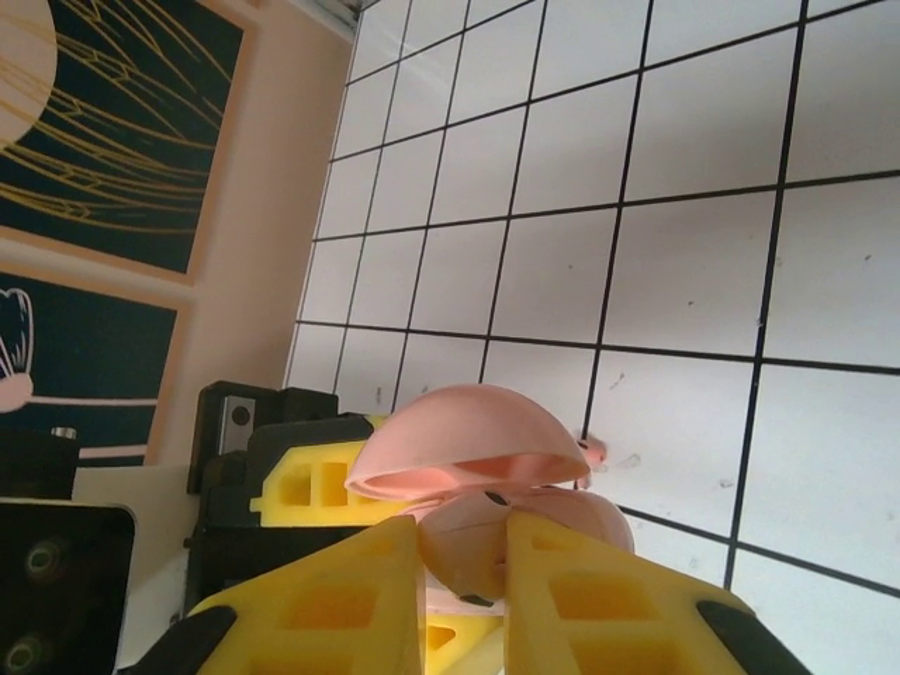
the tile located at 836,288 forward offset from the gripper tips along the gripper's axis: 20.0 cm
the tile located at 836,288 horizontal side vs hand: right
